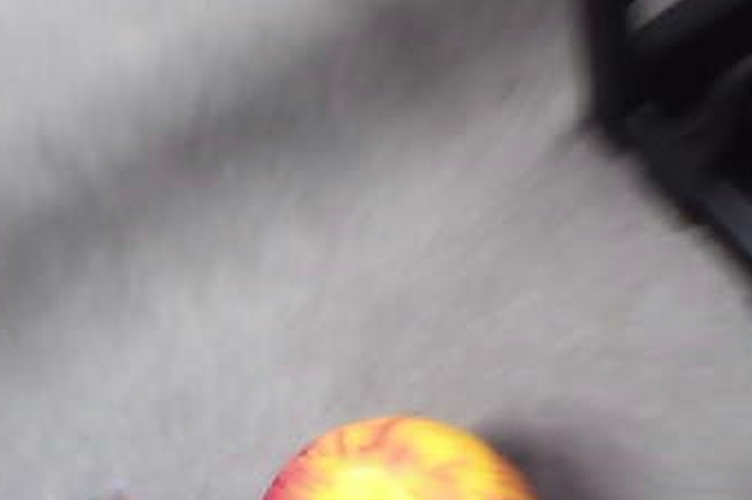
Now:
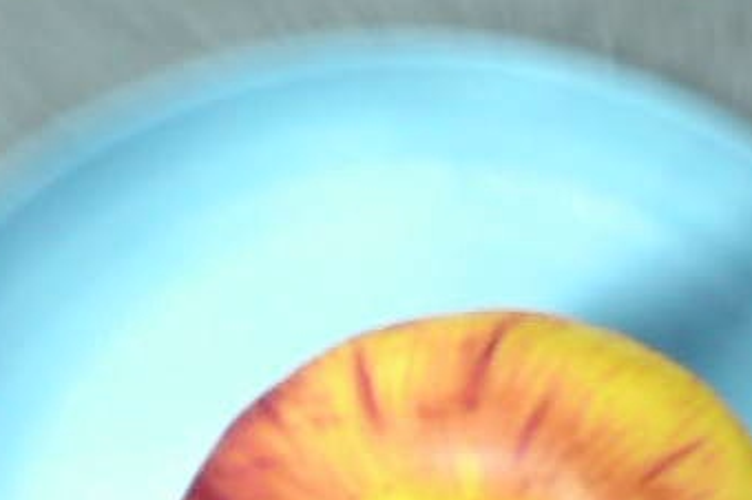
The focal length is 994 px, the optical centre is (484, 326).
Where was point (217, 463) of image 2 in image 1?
moved
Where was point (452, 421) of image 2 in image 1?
moved
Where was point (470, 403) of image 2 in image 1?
moved
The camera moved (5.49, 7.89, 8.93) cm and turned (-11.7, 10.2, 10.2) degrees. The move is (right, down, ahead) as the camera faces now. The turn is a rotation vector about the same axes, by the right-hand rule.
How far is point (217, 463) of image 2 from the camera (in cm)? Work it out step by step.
Same point in image 1: it moved, so can't triangulate
Depth by eye ≈ 9.6 cm
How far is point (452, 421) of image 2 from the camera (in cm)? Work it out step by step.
Same point in image 1: it moved, so can't triangulate
Depth by eye ≈ 9.0 cm
